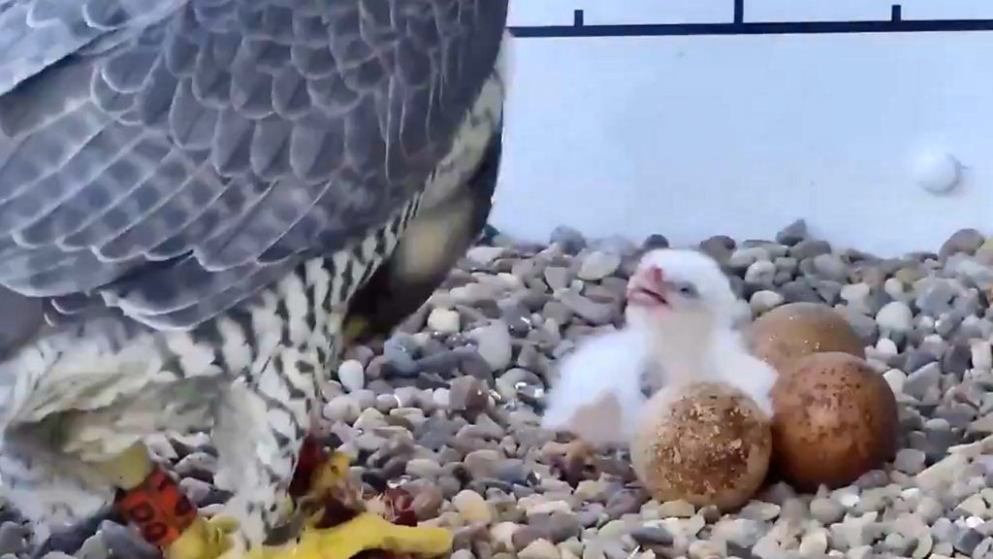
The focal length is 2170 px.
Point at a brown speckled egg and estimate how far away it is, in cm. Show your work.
Position in the image: (702, 445)
Opposite edges: (631, 441), (771, 449)
Span in pixels = √((771 − 631)² + (449 − 441)²) = 140 px
True span ≈ 4.2 cm
Depth = focal length × true span ÷ span in pixels = 2170 × 4.2 ÷ 140 = 65.1 cm
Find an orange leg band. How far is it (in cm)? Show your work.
Position in the image: (157, 509)
Opposite edges: (122, 490), (186, 528)
Span in pixels = √((186 − 122)² + (528 − 490)²) = 74 px
True span ≈ 2.0 cm
Depth = focal length × true span ÷ span in pixels = 2170 × 2.0 ÷ 74 = 58.6 cm
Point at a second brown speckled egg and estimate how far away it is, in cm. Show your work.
Position in the image: (831, 421)
Opposite edges: (800, 488), (860, 359)
Span in pixels = √((860 − 800)² + (488 − 359)²) = 142 px
True span ≈ 4.4 cm
Depth = focal length × true span ÷ span in pixels = 2170 × 4.4 ÷ 142 = 67.2 cm
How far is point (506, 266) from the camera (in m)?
0.902
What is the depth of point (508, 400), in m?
0.767
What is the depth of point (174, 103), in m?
0.553
